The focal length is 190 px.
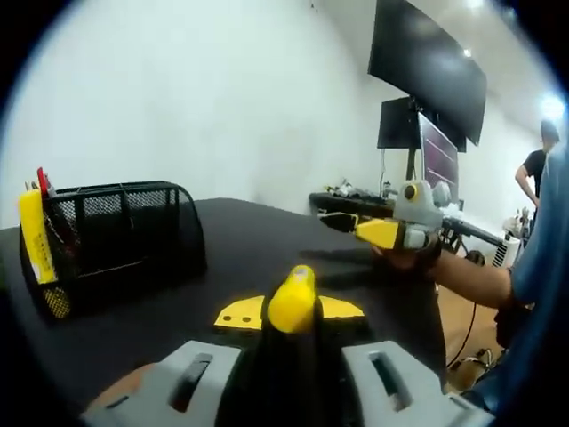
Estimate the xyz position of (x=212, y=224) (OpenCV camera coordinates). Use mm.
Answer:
(-169, 21, 393)

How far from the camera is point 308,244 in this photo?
354 mm

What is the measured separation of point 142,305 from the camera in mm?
125

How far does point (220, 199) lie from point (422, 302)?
0.675 m

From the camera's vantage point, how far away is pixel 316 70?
38.26 inches

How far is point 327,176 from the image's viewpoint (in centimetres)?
137.9

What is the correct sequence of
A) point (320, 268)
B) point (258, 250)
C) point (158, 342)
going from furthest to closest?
point (258, 250) > point (320, 268) > point (158, 342)

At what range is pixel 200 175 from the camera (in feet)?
2.006

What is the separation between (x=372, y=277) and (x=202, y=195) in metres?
0.613

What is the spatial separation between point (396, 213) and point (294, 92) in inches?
36.31

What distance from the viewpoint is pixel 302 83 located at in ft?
2.989

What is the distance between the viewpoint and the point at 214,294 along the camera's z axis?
6.92 inches

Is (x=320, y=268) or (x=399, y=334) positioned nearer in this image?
(x=399, y=334)

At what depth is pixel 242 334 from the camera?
75 millimetres

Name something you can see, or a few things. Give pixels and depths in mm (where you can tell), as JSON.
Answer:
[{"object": "mesh holder", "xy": [115, 234]}, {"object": "black table", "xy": [249, 241], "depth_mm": 330}, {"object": "yellow glue stick", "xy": [292, 301], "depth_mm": 103}]

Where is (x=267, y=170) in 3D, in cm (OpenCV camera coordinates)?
(-10.4, -21.1, 88.0)

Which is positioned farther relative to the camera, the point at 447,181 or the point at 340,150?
the point at 340,150

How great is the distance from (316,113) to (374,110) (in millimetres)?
1282
